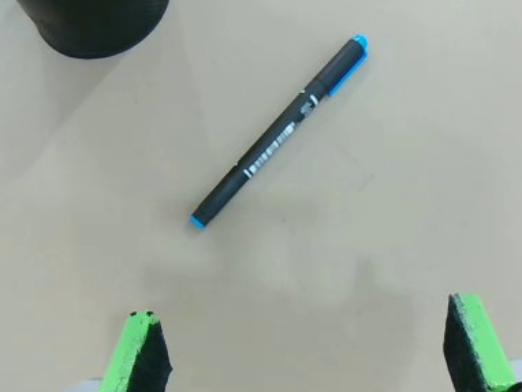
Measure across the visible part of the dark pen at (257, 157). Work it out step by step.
Real size ≈ 13.1 cm
Edge pixels: (195, 225), (365, 40)
Size in the image = sqrt((365 - 195)^2 + (225 - 40)^2) = 251 px
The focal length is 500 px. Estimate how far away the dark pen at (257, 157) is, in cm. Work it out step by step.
Depth = focal length * real size / size in the image = 500 * 13.1 / 251 = 26.1 cm
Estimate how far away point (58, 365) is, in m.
0.226
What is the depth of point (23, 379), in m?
0.223
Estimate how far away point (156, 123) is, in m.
0.245
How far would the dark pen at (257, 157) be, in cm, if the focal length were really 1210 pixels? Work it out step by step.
Depth = focal length * real size / size in the image = 1210 * 13.1 / 251 = 63.2 cm
